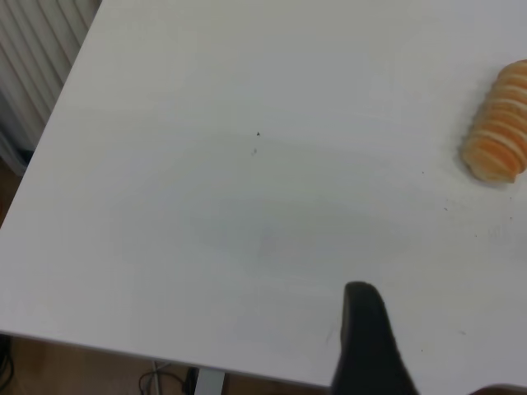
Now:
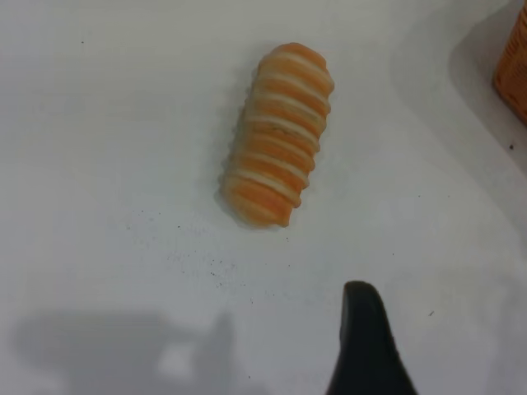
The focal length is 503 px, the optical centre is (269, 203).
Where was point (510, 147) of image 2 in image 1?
out of view
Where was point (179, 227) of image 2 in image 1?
[424, 174]
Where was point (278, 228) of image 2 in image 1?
[506, 184]
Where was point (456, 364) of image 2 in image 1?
out of view
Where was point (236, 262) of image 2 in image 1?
[467, 203]
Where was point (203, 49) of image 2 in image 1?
[453, 66]
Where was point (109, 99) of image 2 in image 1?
[382, 90]
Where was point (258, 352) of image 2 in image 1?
[480, 266]
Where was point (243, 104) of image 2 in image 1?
[480, 102]
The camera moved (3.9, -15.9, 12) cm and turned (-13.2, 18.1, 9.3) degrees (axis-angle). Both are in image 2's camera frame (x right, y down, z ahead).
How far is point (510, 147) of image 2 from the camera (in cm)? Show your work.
In image 1: out of view, so can't triangulate
Estimated depth ≈ 39.4 cm
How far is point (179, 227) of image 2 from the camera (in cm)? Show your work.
In image 1: (424, 174)
Lens distortion: small
Corrected for the turn = (424, 174) rotated by (13.2, -18.1, -9.3) degrees = (247, 45)
Disparity in y = 45 - 227 = -182 px
Pixels from centre = 45 - 203 = -158 px
Depth = (focal length * move down - pixels from centre * move ahead) / disparity = (503 * (-15.9) - (-158) * 12) / (-182) = (-7997.7 - (-1896)) / (-182) = -6101.7 / (-182) = 33.5 cm
